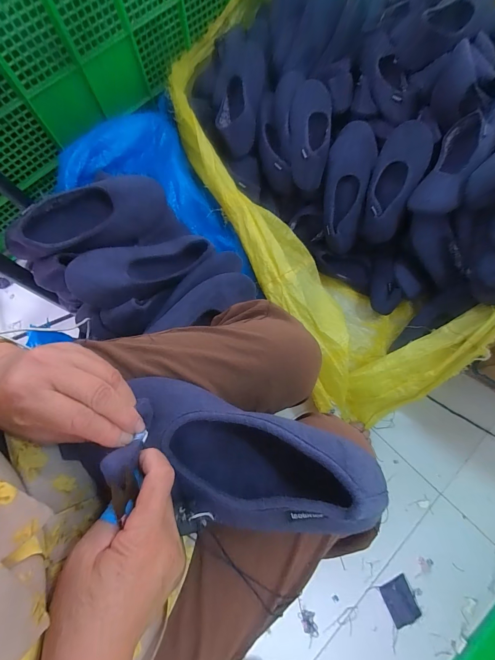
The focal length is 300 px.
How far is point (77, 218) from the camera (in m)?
0.462
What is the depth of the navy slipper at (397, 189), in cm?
68.0
